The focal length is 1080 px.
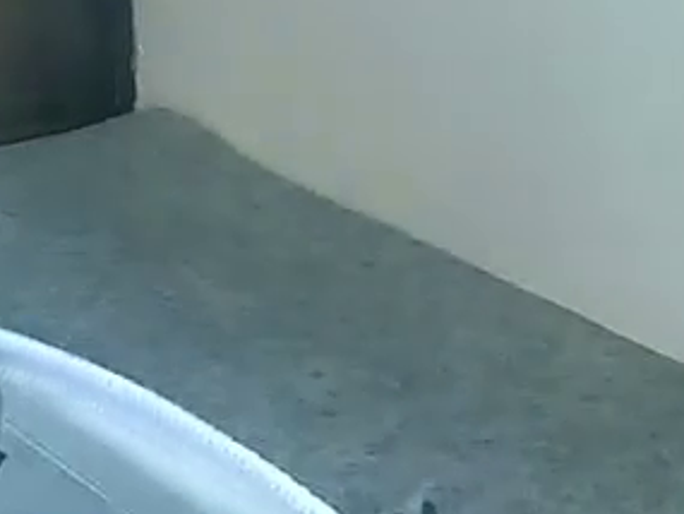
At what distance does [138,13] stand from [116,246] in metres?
0.208

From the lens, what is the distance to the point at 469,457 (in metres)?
0.441

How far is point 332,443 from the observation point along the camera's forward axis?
17.62 inches

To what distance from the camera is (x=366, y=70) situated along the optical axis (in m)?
0.610

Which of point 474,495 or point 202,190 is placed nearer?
point 474,495

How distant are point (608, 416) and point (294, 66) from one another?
0.965ft

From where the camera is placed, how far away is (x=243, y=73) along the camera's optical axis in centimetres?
68.3

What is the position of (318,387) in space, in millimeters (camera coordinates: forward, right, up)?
(481, -11, -58)

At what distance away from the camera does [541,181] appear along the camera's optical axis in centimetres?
54.4

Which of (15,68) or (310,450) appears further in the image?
(15,68)

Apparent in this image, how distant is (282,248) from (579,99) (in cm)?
18.0

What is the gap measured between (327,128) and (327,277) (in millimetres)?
117

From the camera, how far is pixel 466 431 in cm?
45.6

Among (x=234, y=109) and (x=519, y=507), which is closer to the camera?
(x=519, y=507)

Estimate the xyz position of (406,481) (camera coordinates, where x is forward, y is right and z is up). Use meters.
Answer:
(0.426, 0.025, -0.089)

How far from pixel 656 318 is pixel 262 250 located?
0.691 feet

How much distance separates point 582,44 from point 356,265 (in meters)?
0.167

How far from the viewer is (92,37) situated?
721 millimetres

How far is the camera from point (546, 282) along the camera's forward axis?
0.561m

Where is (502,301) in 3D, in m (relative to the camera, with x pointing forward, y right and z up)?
(0.552, 0.082, -0.023)

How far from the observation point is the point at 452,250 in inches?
23.68
